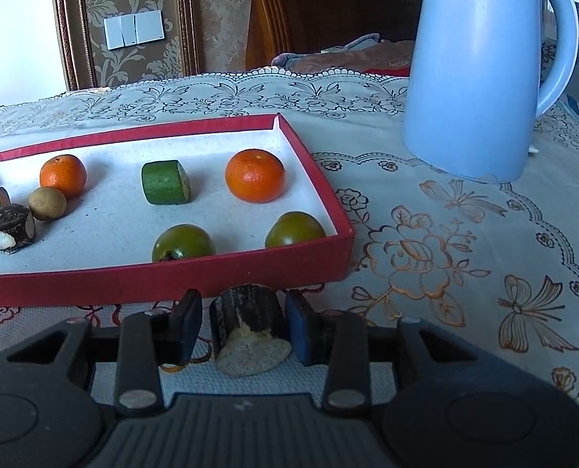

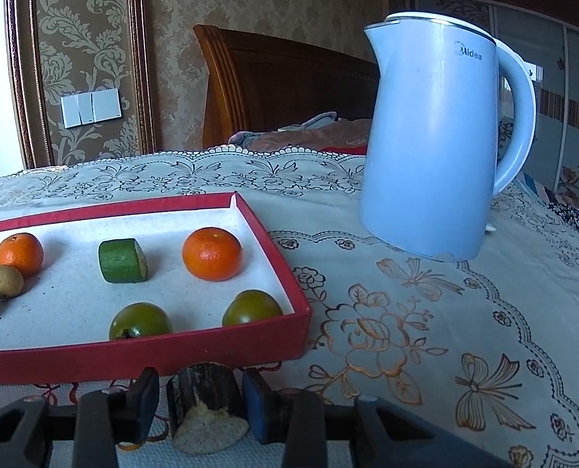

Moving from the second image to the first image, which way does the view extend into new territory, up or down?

down

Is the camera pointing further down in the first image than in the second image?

yes

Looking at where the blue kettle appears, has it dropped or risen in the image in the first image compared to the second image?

risen

